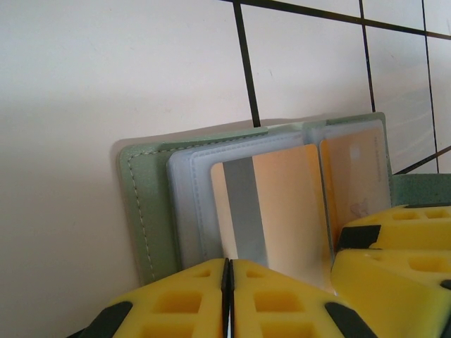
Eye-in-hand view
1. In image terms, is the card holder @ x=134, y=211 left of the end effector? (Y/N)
Y.
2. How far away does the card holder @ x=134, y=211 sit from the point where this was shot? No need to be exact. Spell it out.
Three inches.
